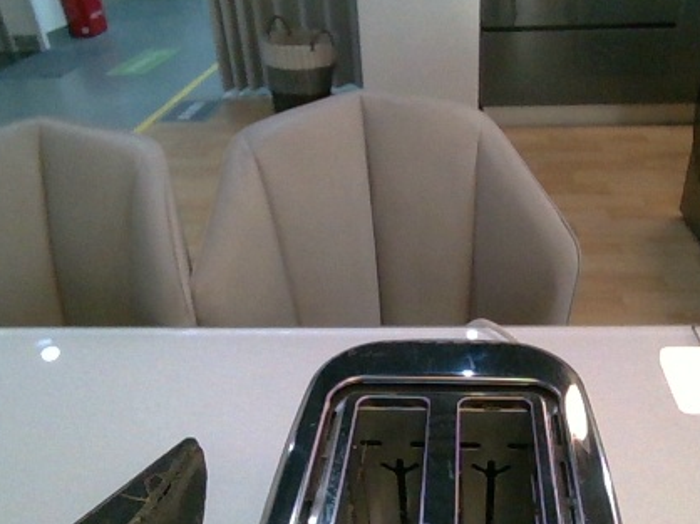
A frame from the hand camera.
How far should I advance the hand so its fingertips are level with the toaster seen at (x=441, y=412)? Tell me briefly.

Roughly 190 millimeters.

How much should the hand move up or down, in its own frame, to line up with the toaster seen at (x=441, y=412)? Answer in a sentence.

It's 138 millimeters down.

